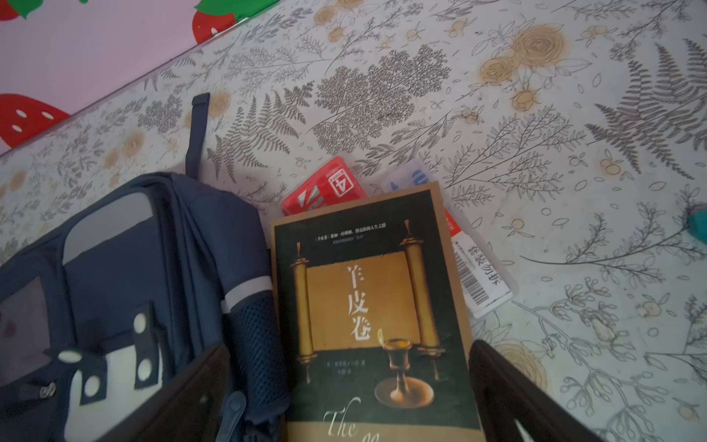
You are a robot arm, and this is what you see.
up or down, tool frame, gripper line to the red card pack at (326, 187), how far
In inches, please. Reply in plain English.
Around 0.1 inches up, I think.

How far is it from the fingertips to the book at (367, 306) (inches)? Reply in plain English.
Estimated at 3.4 inches.

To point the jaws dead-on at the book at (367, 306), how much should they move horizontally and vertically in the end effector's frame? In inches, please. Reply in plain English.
Shift 0.6 inches right and 1.9 inches down.

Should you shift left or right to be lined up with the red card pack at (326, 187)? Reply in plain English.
That's left.

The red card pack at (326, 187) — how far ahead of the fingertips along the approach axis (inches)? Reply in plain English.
6.5 inches along the approach axis.

